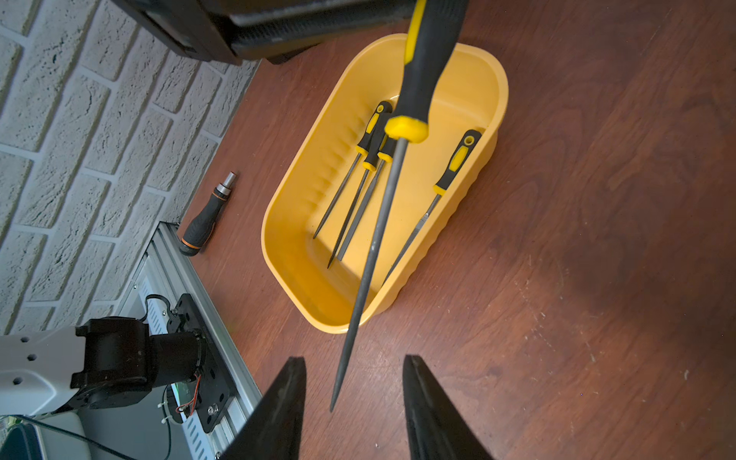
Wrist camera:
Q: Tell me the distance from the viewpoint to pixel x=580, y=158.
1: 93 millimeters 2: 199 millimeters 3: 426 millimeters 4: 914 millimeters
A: 2
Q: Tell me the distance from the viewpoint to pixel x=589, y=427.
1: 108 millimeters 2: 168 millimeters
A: 2
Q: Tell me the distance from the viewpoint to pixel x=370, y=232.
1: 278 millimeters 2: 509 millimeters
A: 1
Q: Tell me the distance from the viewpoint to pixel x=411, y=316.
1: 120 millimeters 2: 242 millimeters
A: 2
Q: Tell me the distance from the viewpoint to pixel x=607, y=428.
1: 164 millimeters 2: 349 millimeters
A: 1
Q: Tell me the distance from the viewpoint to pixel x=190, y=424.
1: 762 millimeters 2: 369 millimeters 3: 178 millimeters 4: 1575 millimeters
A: 2
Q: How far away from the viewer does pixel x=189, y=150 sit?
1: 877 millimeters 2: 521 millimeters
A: 2
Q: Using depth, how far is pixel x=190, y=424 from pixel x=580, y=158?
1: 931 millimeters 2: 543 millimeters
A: 2
